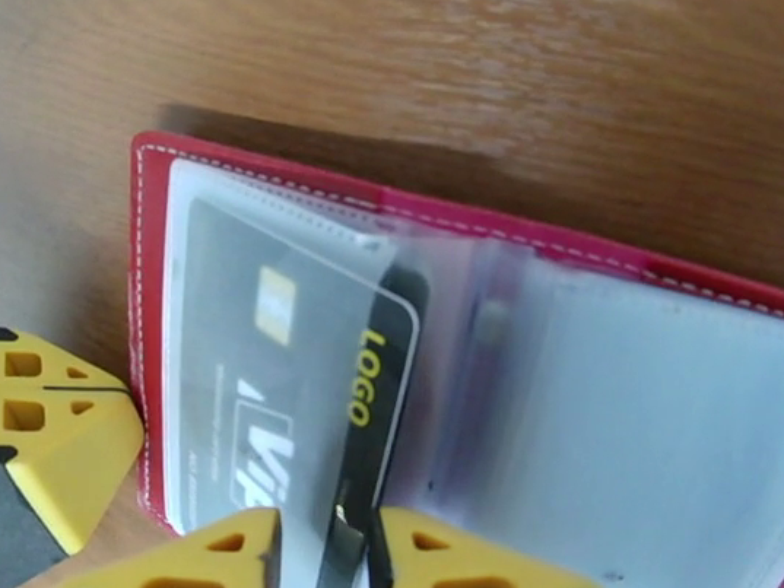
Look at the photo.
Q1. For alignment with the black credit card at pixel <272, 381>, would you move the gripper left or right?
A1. left

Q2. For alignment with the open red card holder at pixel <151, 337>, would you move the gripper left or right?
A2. left

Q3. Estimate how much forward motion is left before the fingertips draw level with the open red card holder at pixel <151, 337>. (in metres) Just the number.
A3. 0.045

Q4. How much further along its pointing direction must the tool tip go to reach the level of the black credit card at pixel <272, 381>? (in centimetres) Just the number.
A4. 2.3

